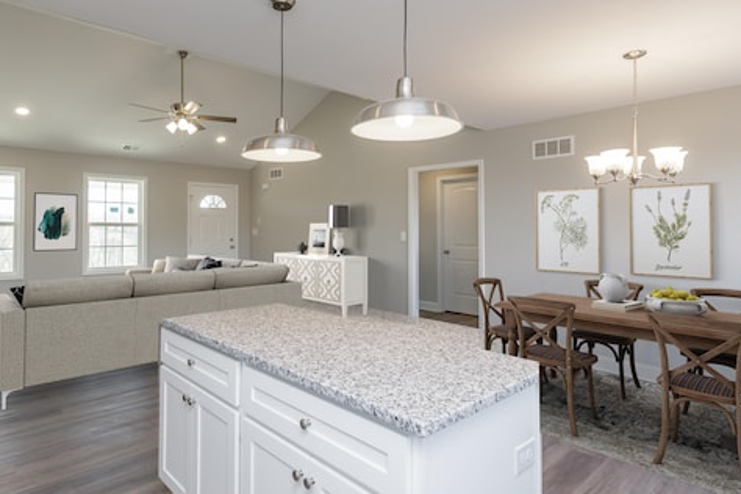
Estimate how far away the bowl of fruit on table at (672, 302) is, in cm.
306.2
